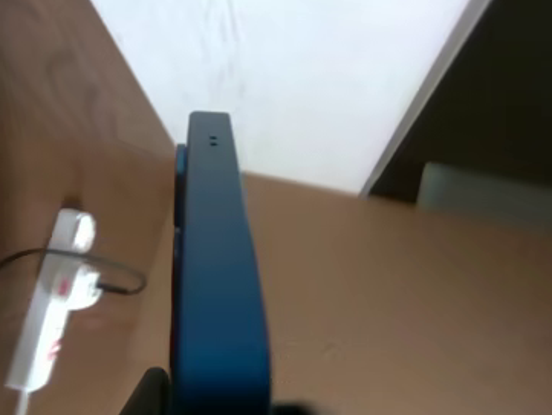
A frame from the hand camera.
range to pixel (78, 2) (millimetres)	482
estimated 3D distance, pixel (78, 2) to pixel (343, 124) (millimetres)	367
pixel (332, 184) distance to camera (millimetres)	961
